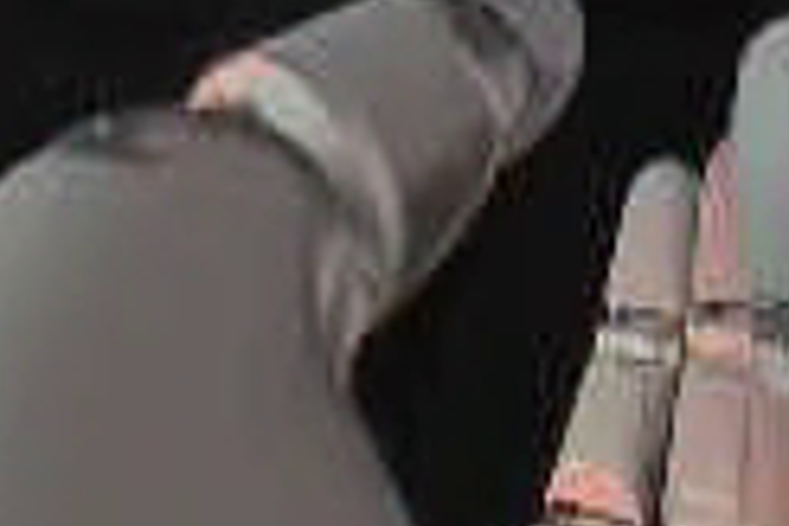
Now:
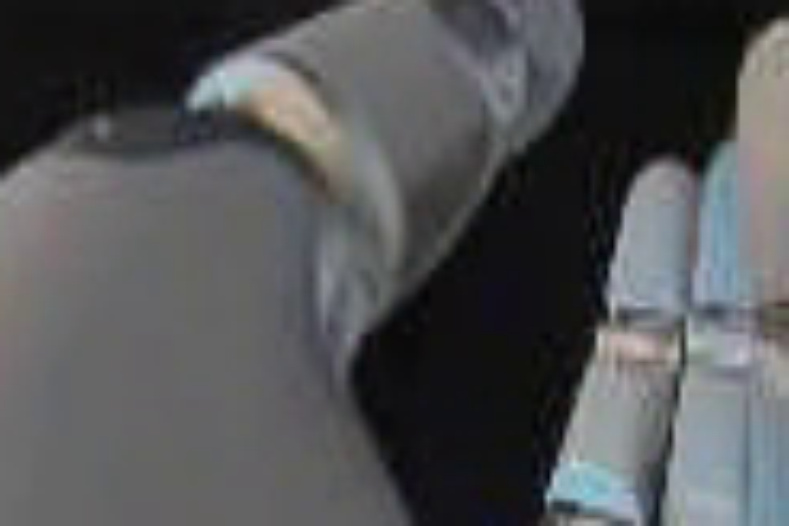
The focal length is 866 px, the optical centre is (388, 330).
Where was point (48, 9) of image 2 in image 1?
[52, 6]
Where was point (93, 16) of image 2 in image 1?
[97, 11]
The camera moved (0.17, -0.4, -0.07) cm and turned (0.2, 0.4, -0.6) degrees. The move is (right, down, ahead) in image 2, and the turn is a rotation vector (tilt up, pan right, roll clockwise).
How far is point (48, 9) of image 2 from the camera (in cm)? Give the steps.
In image 1: (52, 6)
Lens distortion: too large to triangulate
Depth ≈ 75.7 cm
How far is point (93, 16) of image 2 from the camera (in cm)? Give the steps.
In image 1: (97, 11)
Lens distortion: too large to triangulate
Depth ≈ 73.4 cm
